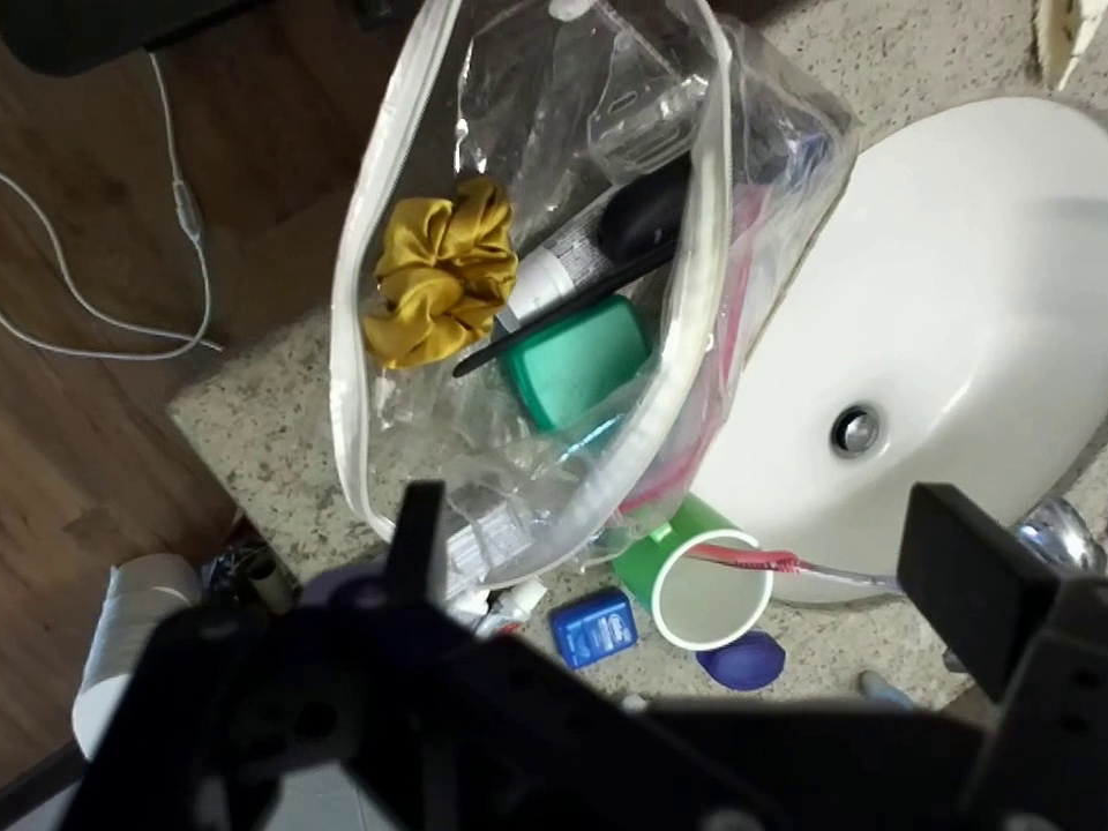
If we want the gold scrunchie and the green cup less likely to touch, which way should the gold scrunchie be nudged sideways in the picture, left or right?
left

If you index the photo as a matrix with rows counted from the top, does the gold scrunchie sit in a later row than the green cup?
no

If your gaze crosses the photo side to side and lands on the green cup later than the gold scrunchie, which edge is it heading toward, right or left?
right

